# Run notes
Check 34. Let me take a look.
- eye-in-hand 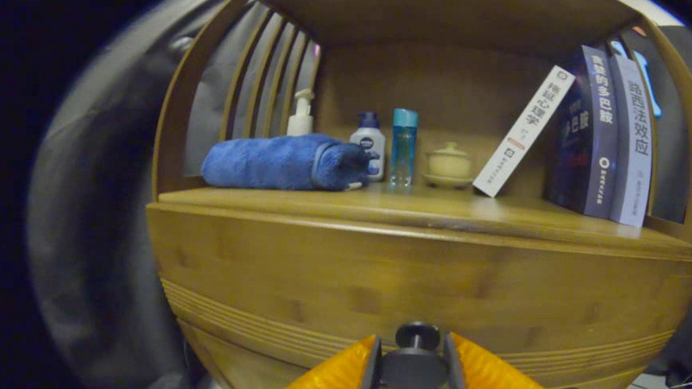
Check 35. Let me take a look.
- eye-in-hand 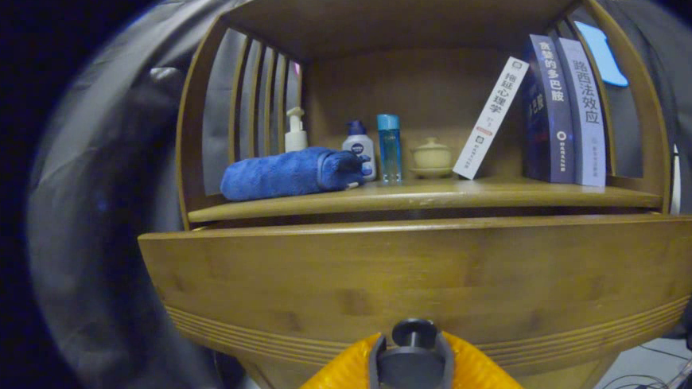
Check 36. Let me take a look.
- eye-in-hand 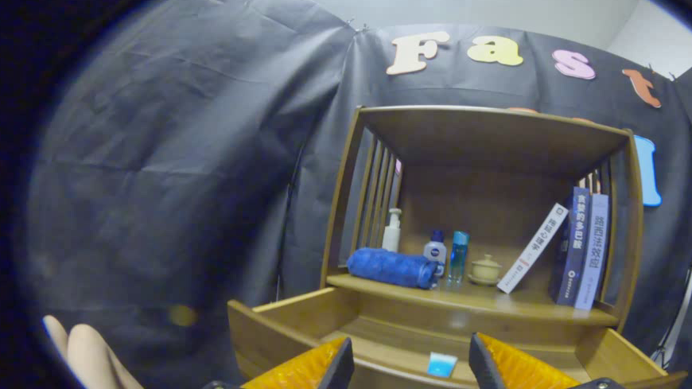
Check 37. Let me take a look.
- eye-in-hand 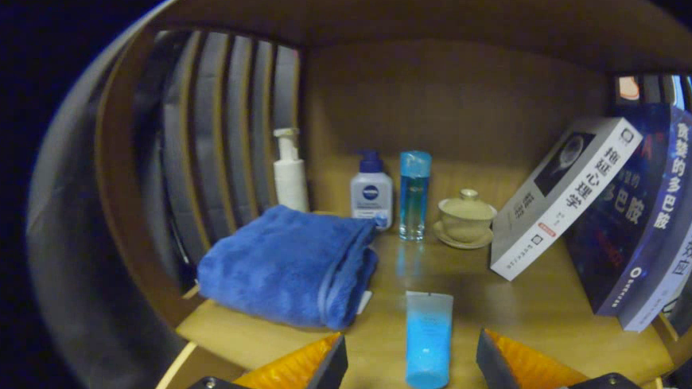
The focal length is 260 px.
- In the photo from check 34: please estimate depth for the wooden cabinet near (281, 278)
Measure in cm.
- Depth: 16.0 cm.
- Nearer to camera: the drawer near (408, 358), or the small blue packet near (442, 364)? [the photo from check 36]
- That would be the small blue packet.
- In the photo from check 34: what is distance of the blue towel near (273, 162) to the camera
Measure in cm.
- Looks like 23.6 cm.
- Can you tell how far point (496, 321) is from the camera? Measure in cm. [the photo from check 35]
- It's 12.1 cm away.
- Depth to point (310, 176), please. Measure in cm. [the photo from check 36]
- Roughly 89.6 cm.
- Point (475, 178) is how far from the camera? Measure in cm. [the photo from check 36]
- Point (475, 178) sits about 68.1 cm away.
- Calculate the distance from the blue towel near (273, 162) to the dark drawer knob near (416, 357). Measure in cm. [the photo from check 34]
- Approximately 20.9 cm.
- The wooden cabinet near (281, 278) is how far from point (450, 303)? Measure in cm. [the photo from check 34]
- It's about 10.9 cm.
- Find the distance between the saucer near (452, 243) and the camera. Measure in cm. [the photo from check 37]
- Approximately 30.4 cm.
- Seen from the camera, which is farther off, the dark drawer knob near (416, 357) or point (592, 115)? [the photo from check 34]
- The farther one is point (592, 115).
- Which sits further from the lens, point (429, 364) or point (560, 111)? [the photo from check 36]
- Point (560, 111) is the farther one.
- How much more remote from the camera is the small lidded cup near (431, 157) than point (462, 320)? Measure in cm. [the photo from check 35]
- By about 28.1 cm.
